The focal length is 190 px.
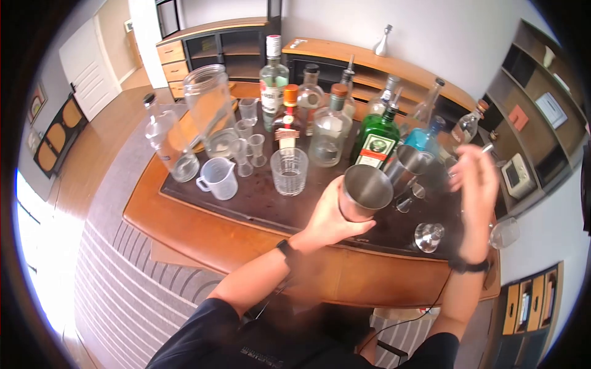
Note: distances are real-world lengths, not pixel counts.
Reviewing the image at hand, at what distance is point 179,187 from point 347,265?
49.9 cm

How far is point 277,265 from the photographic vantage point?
1.042ft

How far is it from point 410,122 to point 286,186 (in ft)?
1.40

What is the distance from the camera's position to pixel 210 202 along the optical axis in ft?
1.49

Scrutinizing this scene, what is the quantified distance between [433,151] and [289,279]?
1.520 feet

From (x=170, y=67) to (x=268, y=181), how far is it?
1.92m

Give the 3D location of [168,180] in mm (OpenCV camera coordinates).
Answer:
(-418, -19, 456)

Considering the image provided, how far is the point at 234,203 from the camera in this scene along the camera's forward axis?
456 millimetres

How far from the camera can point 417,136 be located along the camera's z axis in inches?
15.90

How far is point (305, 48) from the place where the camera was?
3.836 feet

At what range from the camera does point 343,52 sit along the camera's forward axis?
1.25 metres

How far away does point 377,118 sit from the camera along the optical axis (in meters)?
0.40

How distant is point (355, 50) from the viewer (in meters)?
1.27

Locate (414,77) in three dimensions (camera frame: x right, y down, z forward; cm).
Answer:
(92.2, -94.8, 123.9)

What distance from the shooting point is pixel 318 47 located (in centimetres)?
120.9

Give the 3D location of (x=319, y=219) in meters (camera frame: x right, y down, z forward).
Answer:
(0.021, 0.058, 0.333)

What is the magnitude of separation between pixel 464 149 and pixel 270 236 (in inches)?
16.11
